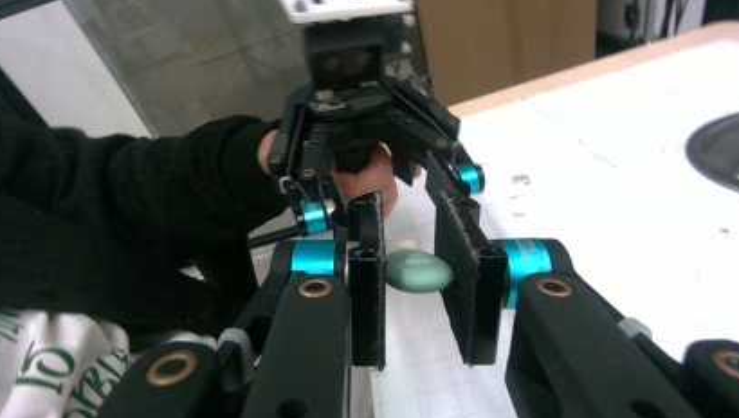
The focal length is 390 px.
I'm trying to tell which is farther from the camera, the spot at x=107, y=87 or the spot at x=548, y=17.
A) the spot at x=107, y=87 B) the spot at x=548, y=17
A
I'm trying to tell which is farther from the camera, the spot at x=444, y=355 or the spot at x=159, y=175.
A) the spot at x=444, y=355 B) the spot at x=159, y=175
B
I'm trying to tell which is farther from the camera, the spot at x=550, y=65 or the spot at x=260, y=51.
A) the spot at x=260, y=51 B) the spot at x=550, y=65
A
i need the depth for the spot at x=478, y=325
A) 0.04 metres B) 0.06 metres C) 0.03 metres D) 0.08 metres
D
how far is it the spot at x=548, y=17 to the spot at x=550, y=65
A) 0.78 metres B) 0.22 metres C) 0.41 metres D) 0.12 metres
B
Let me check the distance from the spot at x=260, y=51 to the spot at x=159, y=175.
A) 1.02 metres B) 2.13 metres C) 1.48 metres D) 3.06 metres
B
